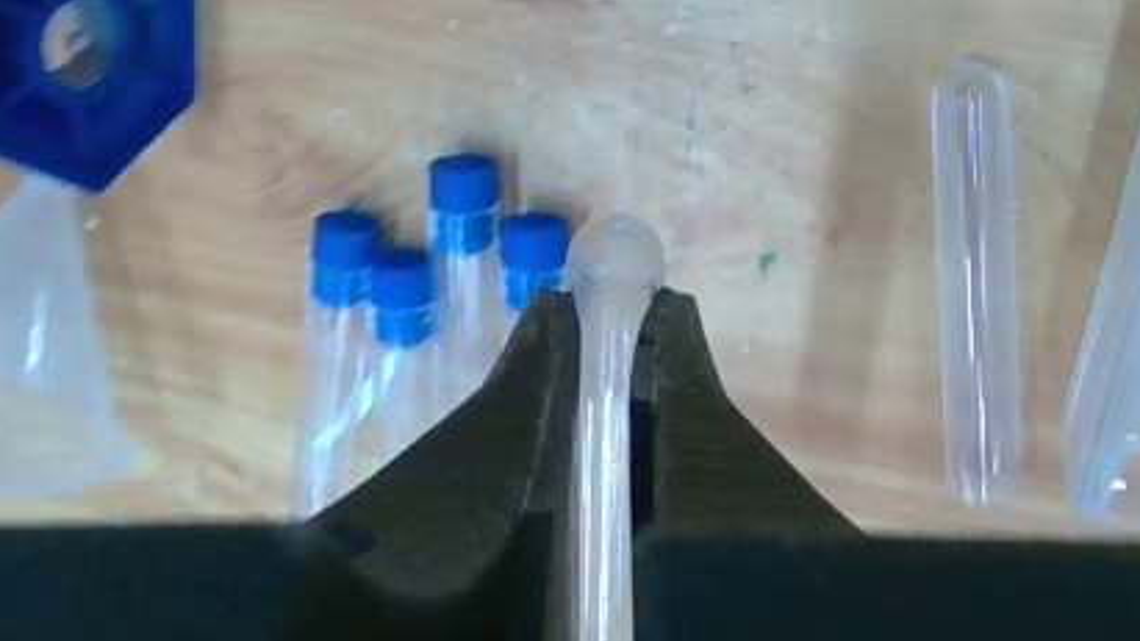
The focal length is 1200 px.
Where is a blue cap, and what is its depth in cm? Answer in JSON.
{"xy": [342, 228], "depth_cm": 23.3}
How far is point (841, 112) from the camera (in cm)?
20.7
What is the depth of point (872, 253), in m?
0.211
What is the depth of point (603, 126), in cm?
22.0
